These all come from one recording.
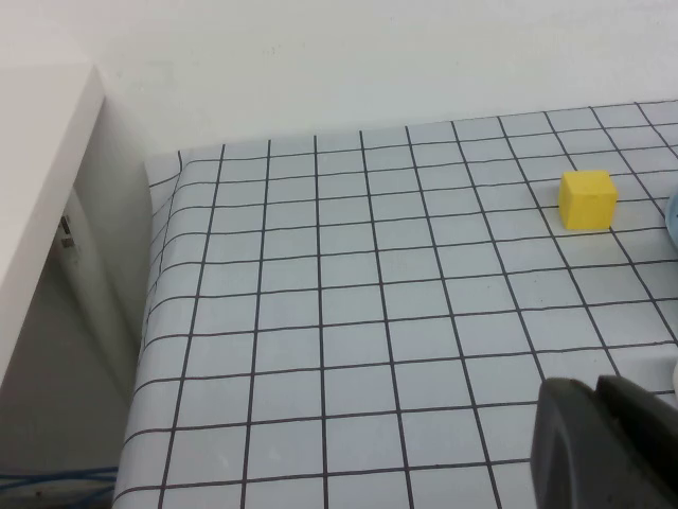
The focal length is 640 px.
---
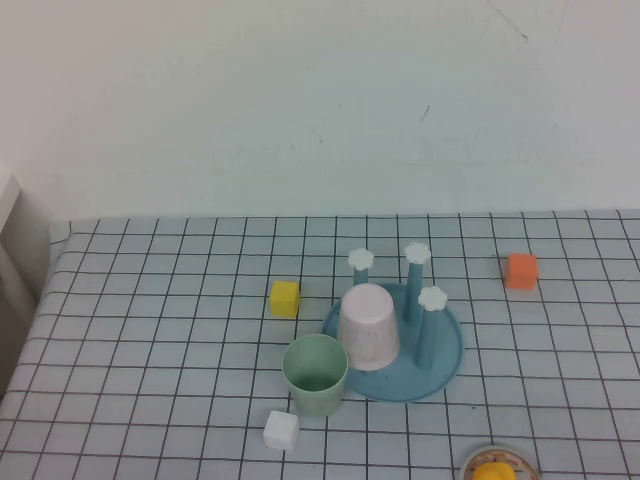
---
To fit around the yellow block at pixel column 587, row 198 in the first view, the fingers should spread 5 cm.
